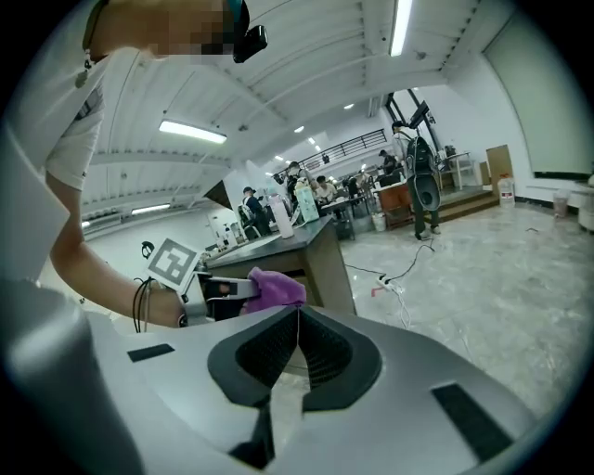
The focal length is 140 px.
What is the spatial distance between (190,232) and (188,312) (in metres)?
5.787

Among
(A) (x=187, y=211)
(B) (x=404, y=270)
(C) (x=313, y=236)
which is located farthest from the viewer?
(A) (x=187, y=211)

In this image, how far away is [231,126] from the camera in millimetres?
2120

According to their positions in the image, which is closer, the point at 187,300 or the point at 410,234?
the point at 187,300

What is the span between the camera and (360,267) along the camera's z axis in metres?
1.505

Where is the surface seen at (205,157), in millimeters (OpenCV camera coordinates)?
(-1967, -1676, 2410)

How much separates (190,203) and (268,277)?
5736 millimetres

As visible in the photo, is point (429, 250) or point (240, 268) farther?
point (429, 250)

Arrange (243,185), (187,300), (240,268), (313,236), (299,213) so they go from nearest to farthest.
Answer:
(187,300)
(313,236)
(240,268)
(299,213)
(243,185)

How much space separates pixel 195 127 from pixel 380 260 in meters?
3.074

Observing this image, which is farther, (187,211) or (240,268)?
(187,211)

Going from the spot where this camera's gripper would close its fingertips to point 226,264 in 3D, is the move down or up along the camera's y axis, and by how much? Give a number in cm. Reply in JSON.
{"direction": "down", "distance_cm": 3.8}

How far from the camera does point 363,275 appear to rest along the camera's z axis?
4.414 ft

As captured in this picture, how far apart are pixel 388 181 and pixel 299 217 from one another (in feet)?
8.390

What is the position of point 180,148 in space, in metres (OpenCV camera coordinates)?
(-2.308, -1.713, 1.983)

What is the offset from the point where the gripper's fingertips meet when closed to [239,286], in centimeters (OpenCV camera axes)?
(-8.5, 2.5, 9.6)

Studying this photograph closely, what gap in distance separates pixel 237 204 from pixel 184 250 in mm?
4092

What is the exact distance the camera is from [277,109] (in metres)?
2.125

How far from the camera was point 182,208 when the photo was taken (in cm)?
421.5

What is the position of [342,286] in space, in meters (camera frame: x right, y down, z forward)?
(0.181, 0.208, 0.554)

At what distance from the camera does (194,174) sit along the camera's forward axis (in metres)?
3.121

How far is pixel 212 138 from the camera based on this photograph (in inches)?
72.65

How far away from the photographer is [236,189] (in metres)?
3.634

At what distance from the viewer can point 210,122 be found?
177.9 centimetres

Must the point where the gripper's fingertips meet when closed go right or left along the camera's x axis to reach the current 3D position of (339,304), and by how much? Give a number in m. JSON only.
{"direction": "right", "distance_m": 0.150}

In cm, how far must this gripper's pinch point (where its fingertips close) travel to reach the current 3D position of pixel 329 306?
31.0

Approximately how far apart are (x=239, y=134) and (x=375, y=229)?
3.457 meters
